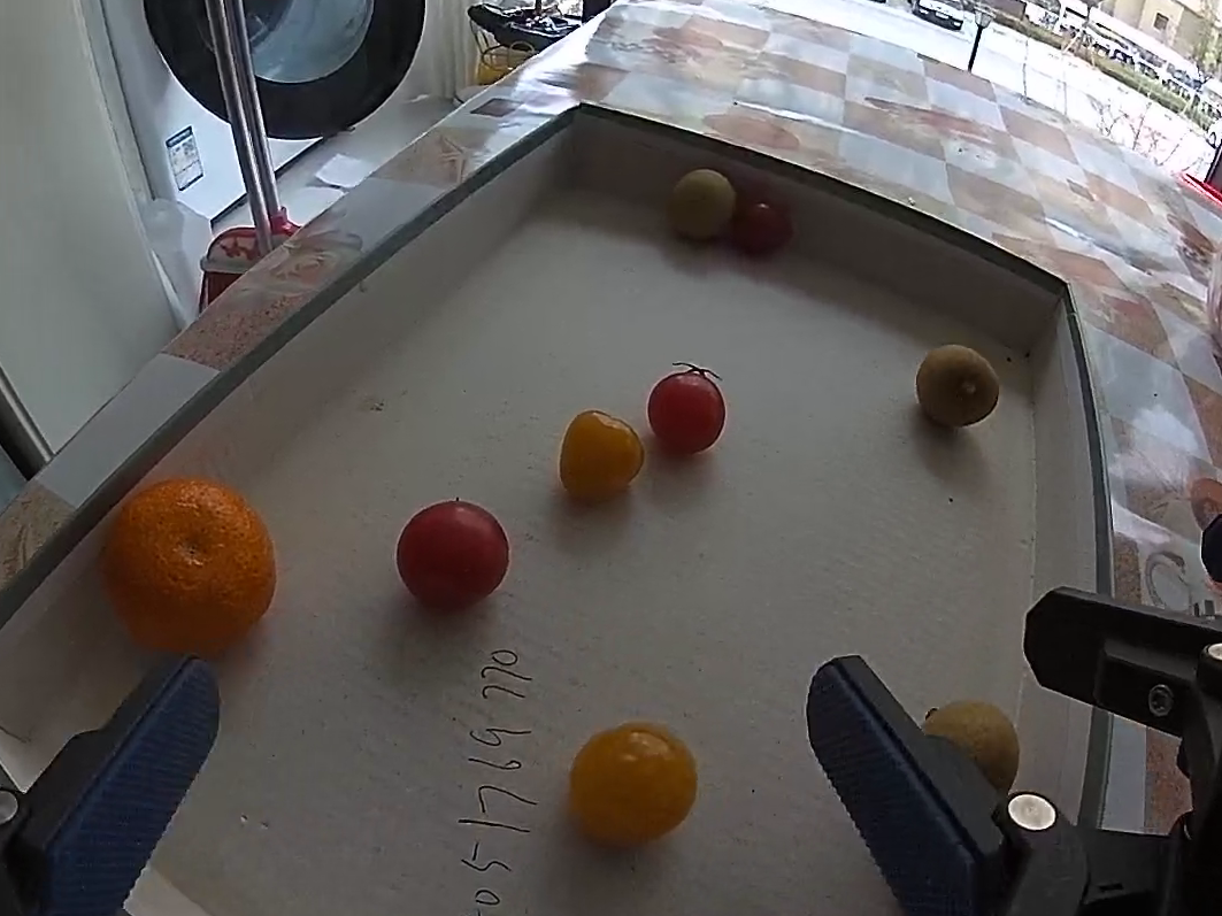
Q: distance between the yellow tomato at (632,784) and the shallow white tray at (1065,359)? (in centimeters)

20.3 centimeters

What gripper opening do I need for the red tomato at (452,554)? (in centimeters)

2.4 centimeters

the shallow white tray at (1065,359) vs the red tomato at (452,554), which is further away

The shallow white tray

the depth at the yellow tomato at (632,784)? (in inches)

4.3 inches

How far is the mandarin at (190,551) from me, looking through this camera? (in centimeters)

12.7 centimeters

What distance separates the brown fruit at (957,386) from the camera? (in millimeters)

179 millimeters

